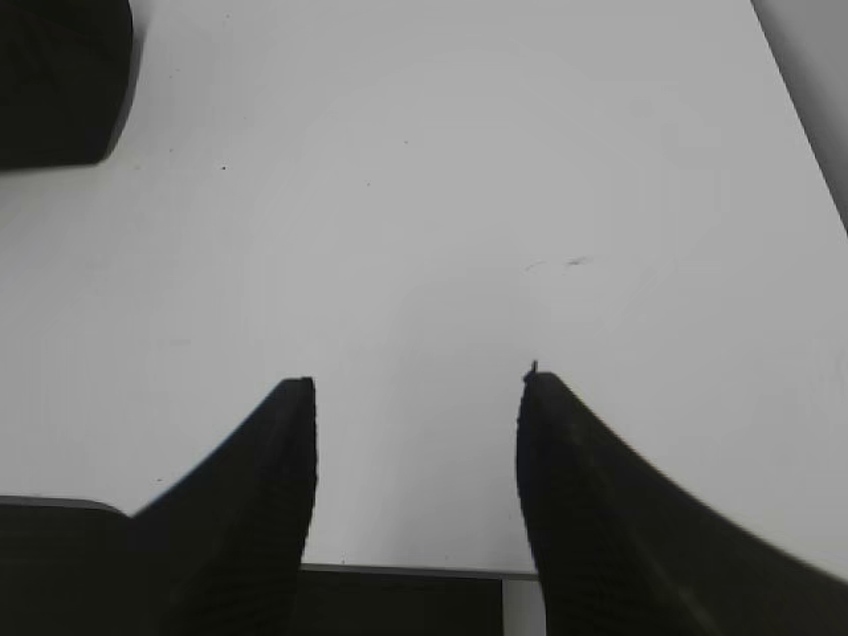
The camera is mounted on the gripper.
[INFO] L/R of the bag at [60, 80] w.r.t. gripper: left
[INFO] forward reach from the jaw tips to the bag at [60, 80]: 342 mm
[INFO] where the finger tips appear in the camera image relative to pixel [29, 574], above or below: above
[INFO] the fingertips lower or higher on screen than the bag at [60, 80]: lower
